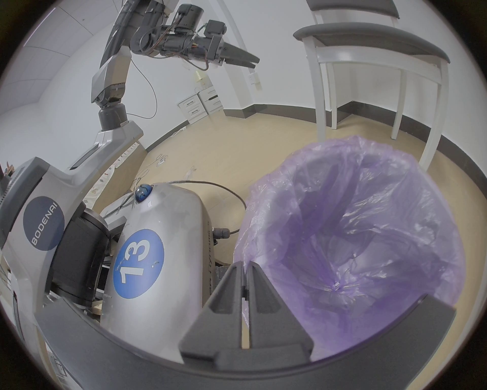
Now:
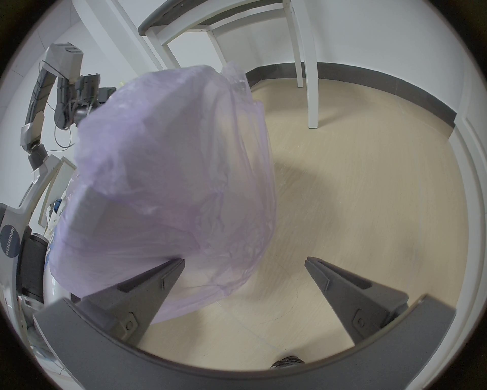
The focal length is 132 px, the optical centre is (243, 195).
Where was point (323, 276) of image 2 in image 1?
on the gripper
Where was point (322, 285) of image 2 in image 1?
on the gripper
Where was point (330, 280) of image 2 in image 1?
on the gripper
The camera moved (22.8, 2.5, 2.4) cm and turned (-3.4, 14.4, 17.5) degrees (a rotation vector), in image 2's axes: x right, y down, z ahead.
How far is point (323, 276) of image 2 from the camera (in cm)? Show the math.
In image 1: it moves with the camera, so can't triangulate
Depth ≈ 6.7 cm
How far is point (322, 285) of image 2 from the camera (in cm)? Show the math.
In image 1: it moves with the camera, so can't triangulate
Depth ≈ 6.8 cm
